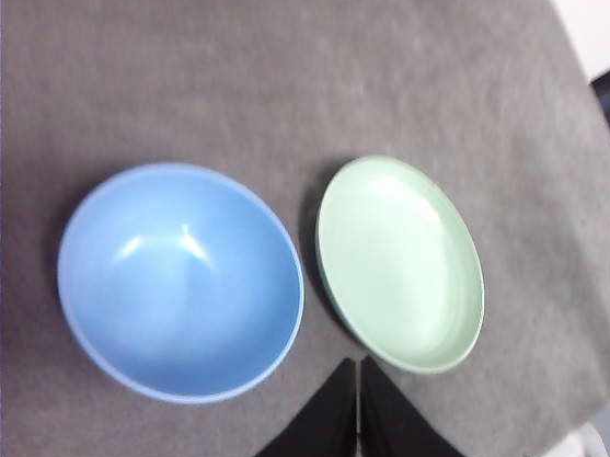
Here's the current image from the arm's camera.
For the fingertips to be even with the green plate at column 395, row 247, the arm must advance 334 mm.
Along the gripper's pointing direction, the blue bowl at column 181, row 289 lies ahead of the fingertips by 188 mm.
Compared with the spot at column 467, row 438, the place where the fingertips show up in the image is higher.
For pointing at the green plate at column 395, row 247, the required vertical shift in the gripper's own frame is down.
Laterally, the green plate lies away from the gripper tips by 34 mm right.
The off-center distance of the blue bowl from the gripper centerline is 116 mm left.
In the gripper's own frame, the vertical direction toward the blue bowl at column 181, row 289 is down.
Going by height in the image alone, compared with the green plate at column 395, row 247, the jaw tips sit lower.
